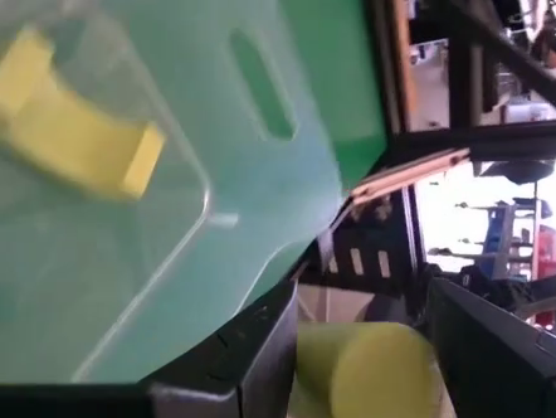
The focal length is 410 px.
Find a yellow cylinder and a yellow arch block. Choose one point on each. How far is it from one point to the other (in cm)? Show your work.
Yellow cylinder: at (362, 383), depth ≈ 7.8 cm
Yellow arch block: at (55, 115), depth ≈ 15.0 cm
Gap in the image plane ≈ 12.9 cm
Depth gap = 15.0 - 7.8 = 7.2 cm
Straight-line distance = √(gap in the image plane² + depth gap²) = √(12.9² + 7.2²) = 14.8 cm
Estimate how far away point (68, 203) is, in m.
0.17
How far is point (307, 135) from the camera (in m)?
0.34
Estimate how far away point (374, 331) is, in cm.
8.2
